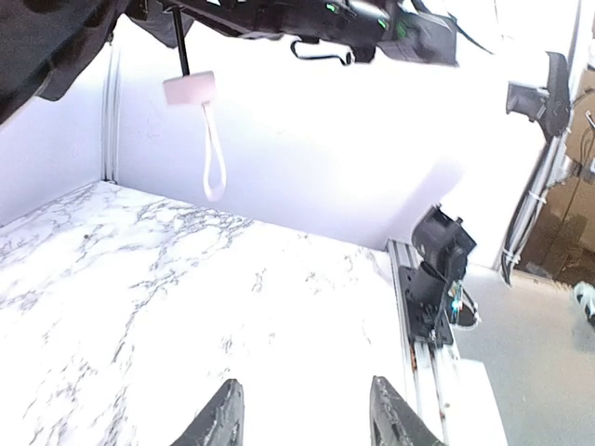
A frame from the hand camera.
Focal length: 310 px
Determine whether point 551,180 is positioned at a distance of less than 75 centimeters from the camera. Yes
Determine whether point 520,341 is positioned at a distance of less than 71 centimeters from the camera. Yes
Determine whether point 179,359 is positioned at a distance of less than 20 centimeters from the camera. No
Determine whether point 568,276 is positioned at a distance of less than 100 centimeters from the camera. No
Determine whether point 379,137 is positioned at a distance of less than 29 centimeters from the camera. No
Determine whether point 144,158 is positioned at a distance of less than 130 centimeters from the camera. Yes
